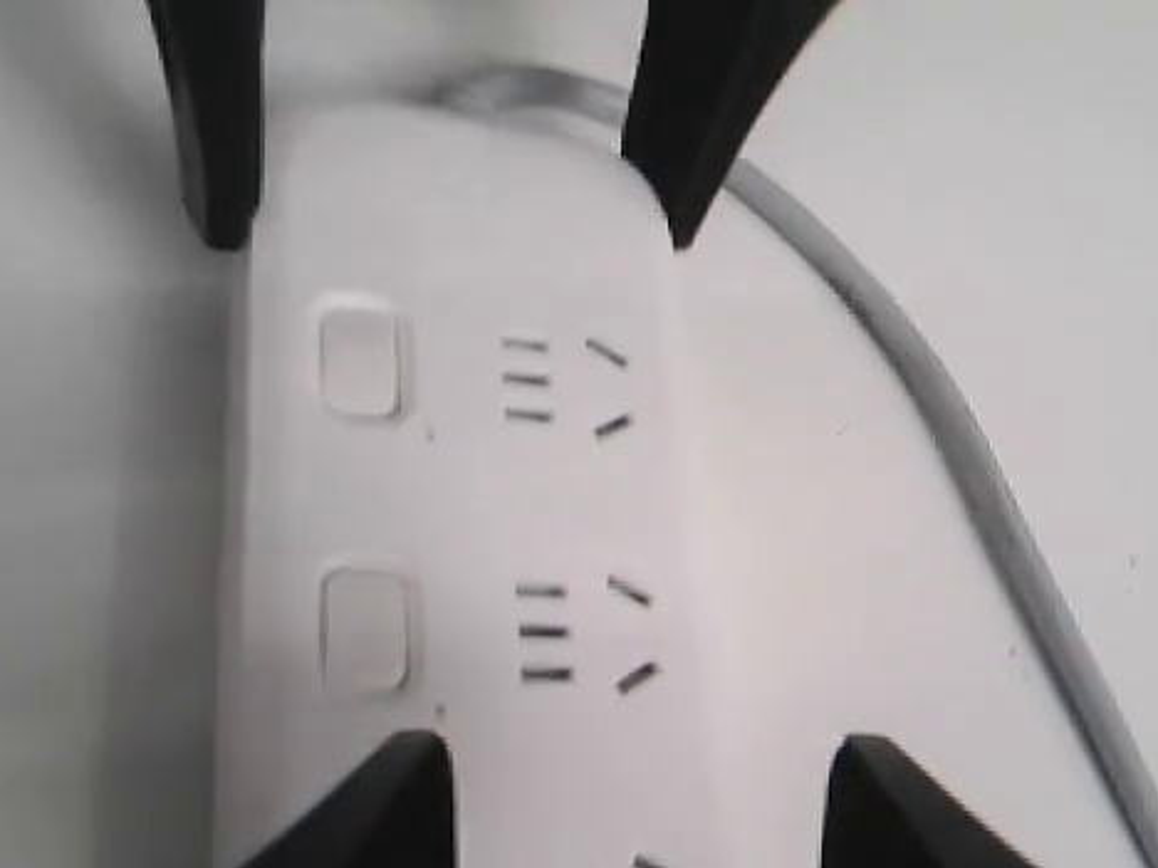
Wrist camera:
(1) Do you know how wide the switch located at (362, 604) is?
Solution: 1.2 centimetres
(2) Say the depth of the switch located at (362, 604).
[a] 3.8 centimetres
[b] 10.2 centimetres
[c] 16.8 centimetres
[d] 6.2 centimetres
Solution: c
